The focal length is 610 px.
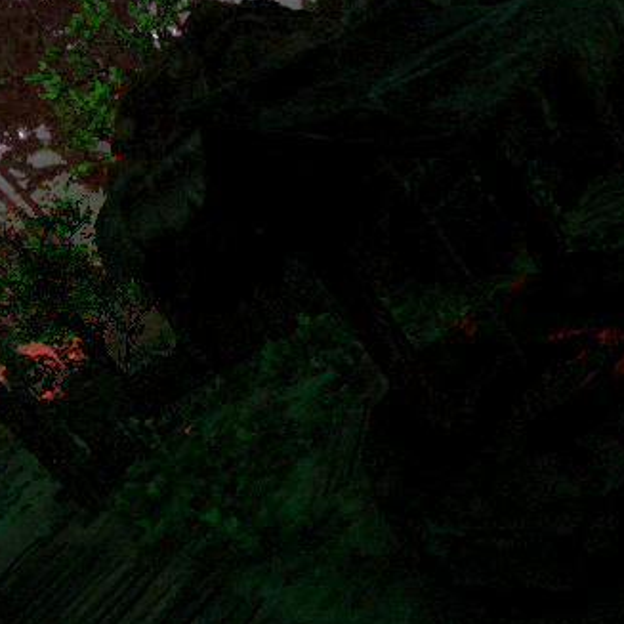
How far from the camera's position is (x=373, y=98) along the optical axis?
2303mm

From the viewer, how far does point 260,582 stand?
17.2 ft

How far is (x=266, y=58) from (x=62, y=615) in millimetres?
9085

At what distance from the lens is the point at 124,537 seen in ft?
28.2

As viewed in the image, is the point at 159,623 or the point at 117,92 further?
the point at 117,92

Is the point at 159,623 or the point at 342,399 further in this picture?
the point at 342,399

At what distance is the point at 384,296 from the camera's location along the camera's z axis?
951 cm

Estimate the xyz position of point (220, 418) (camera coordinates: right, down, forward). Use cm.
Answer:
(-150, 182, 1037)

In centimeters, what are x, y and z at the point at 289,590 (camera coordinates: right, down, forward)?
(-17, 223, 488)

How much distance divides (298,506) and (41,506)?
10.4m

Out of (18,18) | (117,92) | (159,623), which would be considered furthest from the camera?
(18,18)

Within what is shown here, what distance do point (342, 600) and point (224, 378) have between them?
8.55 metres

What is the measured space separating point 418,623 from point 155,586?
3899 millimetres

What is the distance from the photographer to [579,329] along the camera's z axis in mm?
3954

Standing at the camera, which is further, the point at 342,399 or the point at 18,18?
the point at 18,18

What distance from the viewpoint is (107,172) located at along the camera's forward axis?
1382 cm

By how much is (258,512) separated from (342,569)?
1453mm

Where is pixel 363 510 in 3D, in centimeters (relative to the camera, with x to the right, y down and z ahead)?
(44, 165, 502)

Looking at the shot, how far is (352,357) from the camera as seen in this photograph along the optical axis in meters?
2.83

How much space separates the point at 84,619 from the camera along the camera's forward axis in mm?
7002

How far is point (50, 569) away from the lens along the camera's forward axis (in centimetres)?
944

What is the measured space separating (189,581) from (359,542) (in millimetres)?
2281

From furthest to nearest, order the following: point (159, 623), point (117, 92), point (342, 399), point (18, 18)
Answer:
point (18, 18) → point (117, 92) → point (342, 399) → point (159, 623)
